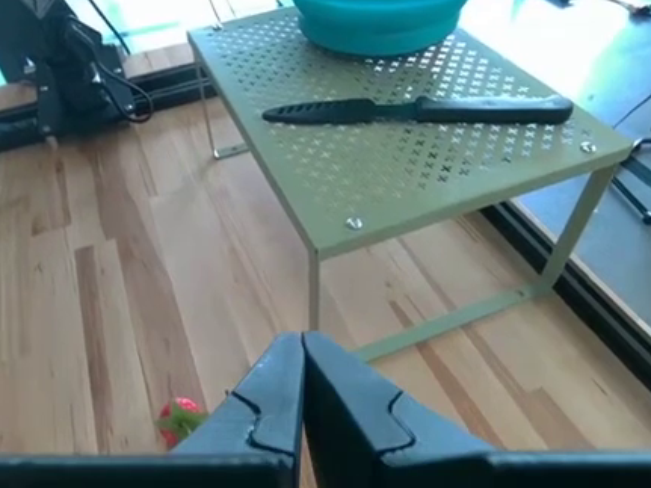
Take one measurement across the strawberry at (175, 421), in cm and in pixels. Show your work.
True size ≈ 3.6 cm
Edges: (162, 435), (195, 402)
Size in pixels = sqrt((195 - 162)^2 + (435 - 402)^2) = 47 px
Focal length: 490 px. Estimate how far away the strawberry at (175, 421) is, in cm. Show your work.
Distance = focal length * true size / size in pixels = 490 * 3.6 / 47 = 37.5 cm
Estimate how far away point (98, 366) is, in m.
0.41
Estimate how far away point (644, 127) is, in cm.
186.1
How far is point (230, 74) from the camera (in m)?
0.42
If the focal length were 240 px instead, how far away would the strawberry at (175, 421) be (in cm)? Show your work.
Distance = focal length * true size / size in pixels = 240 * 3.6 / 47 = 18.4 cm
